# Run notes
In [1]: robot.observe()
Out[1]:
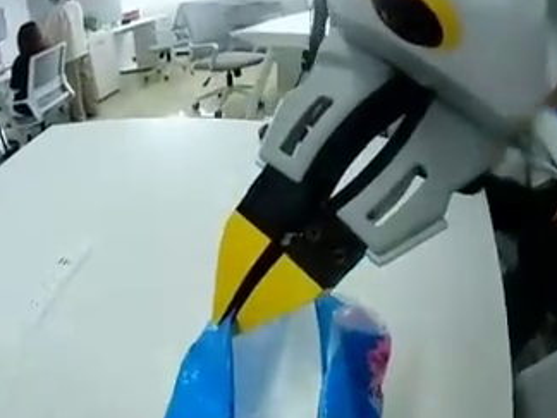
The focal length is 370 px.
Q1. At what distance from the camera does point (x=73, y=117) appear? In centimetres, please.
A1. 292.0

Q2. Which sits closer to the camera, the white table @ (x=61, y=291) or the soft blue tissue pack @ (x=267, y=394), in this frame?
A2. soft blue tissue pack

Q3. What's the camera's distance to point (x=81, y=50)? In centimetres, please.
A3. 261.2

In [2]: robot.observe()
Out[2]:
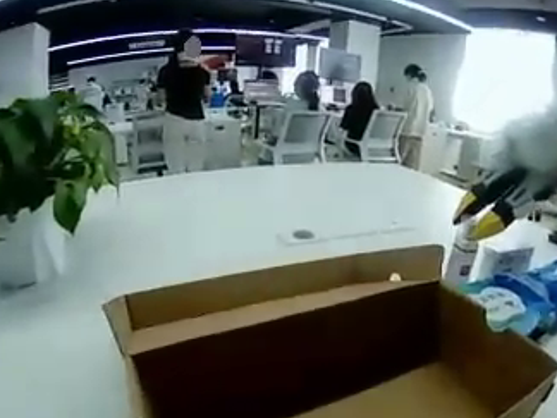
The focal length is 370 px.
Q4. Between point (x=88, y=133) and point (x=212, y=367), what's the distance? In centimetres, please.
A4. 42.2

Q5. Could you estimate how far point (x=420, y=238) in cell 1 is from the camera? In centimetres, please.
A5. 12.1

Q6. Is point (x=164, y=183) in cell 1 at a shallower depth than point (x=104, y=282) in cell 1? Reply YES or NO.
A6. NO.

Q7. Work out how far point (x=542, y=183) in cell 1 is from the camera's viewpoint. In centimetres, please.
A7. 94.3

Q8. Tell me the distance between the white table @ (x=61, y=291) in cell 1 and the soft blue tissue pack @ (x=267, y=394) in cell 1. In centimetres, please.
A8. 41.9

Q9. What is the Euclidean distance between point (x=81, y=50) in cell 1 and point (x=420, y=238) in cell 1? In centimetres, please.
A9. 338.2

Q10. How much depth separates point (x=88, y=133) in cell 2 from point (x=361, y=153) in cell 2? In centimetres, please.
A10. 266.4

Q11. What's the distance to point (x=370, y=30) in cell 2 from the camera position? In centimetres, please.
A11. 542.9

